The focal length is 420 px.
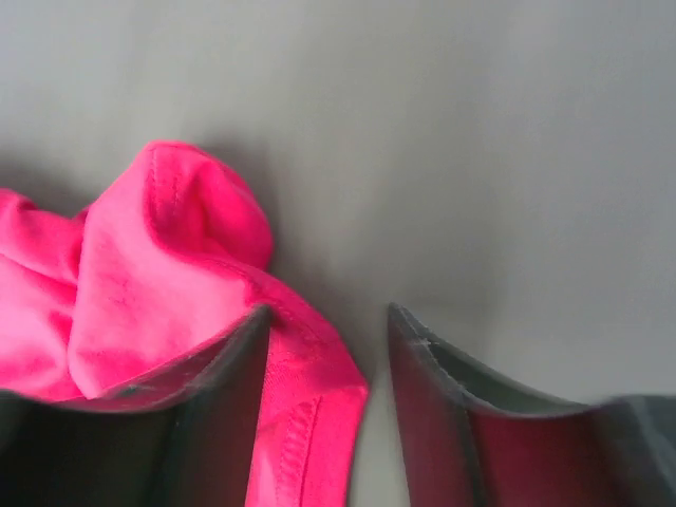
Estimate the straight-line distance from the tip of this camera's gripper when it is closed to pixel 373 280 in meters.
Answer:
0.023

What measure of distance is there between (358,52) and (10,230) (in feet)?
0.487

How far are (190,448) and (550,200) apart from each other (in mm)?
133

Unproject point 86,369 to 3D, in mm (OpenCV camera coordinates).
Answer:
(-87, 39, 141)

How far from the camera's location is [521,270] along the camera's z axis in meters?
0.145

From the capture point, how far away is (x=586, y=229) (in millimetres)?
138

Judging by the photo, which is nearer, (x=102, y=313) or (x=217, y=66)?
(x=102, y=313)

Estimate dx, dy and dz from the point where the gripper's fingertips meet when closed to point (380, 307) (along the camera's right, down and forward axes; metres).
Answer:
(0.020, -0.001, 0.011)

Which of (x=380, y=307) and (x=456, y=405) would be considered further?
(x=380, y=307)

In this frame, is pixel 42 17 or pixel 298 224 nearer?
pixel 298 224

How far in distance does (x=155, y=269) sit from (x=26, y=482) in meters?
0.106

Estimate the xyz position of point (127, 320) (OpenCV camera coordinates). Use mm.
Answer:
(-72, 22, 141)

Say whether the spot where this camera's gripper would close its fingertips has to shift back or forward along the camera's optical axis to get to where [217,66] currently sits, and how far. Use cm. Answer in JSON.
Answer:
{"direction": "forward", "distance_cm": 2.5}

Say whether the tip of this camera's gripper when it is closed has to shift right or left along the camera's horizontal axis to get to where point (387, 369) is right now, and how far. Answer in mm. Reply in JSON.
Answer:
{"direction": "right", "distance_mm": 23}

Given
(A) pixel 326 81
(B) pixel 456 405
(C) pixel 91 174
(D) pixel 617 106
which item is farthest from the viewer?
(C) pixel 91 174

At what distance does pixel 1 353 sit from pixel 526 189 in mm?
212

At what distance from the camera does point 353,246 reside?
6.36 inches

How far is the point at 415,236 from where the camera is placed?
15.4 centimetres

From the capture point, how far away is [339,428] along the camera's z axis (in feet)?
0.488

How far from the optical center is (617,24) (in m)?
0.133

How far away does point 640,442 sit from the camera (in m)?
0.033

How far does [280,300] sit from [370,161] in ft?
0.210

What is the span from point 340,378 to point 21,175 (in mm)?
194

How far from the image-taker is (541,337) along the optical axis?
0.472ft

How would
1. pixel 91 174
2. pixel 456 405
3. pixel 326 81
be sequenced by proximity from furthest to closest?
pixel 91 174
pixel 326 81
pixel 456 405

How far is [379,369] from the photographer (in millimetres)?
161

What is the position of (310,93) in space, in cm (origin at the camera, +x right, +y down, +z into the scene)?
(-1.1, -6.5, 16.3)
